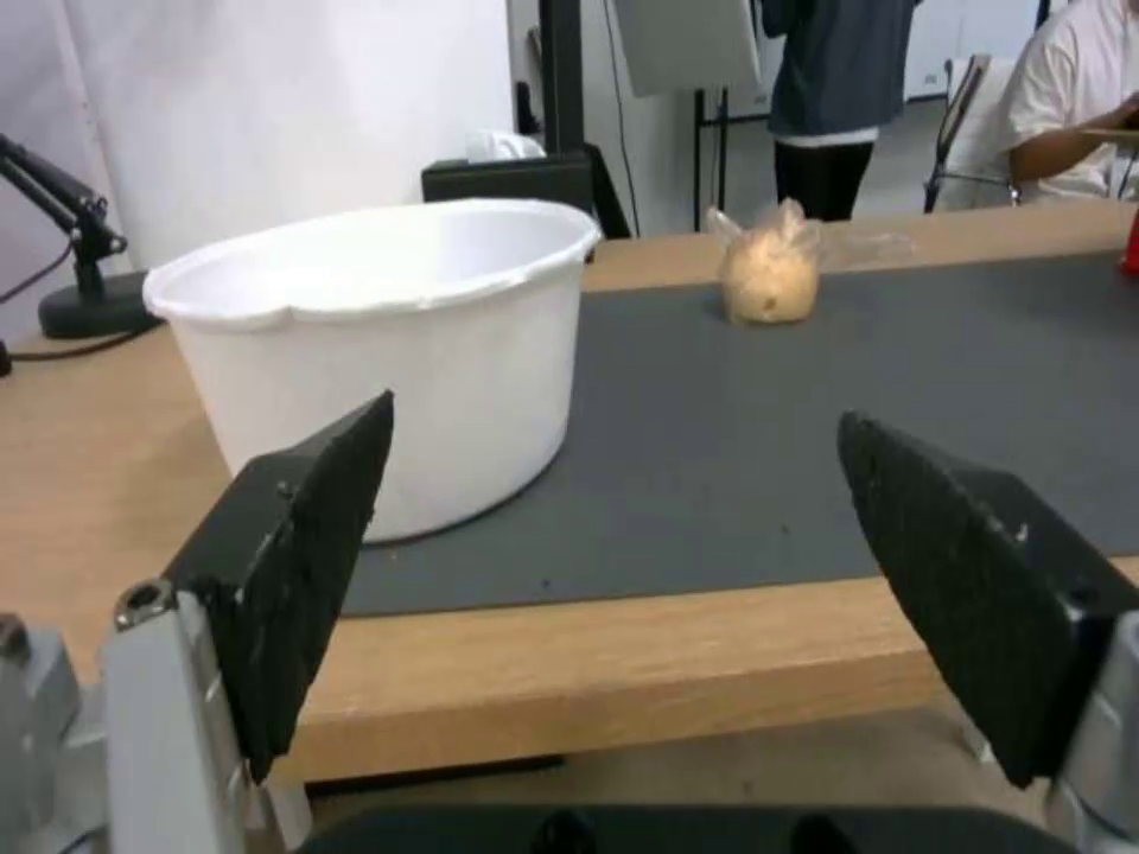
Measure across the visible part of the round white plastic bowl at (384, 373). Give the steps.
Physical size: about 17.8 cm
Opposite edges: (206, 409), (575, 335)
Apparent size = sqrt((575 - 206)^2 + (409 - 335)^2) = 376 px
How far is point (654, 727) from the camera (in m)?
0.22
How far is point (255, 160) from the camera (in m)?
0.77
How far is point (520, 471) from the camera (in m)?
0.30
